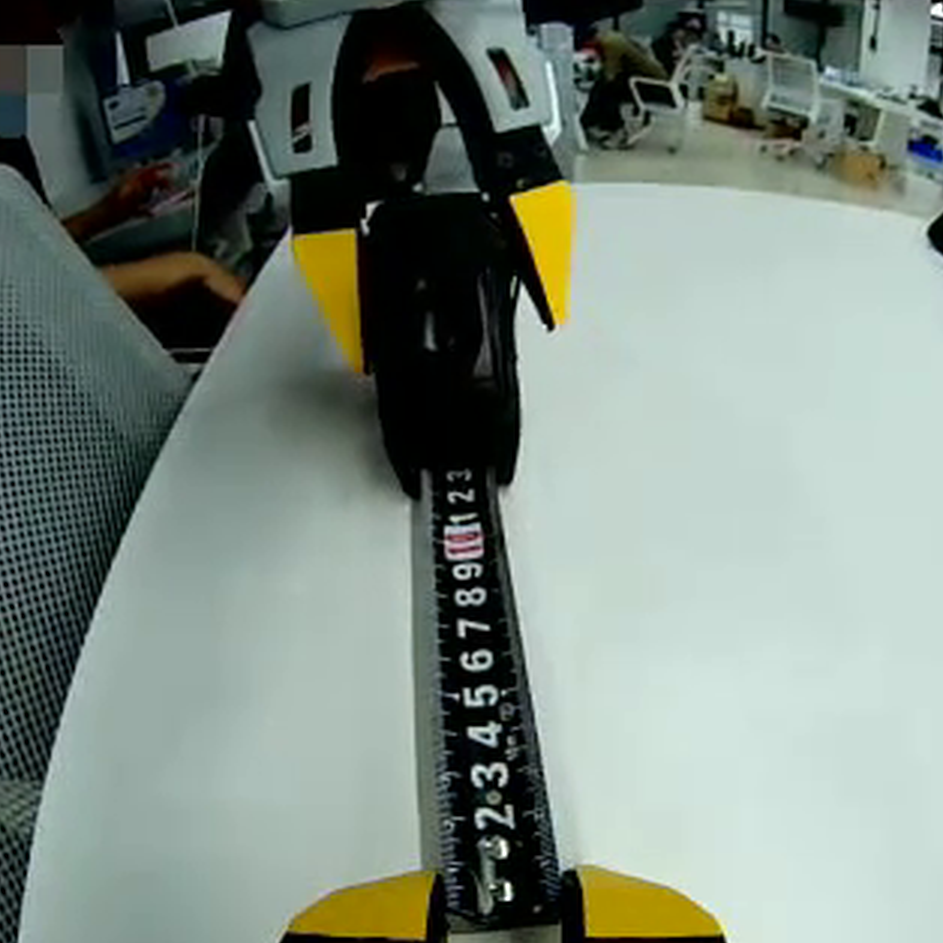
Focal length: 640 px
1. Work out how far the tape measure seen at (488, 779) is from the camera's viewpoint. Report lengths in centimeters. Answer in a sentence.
From the viewpoint of this photo, the tape measure seen at (488, 779) is 13.1 cm away.
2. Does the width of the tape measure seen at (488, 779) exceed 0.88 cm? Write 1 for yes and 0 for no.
1
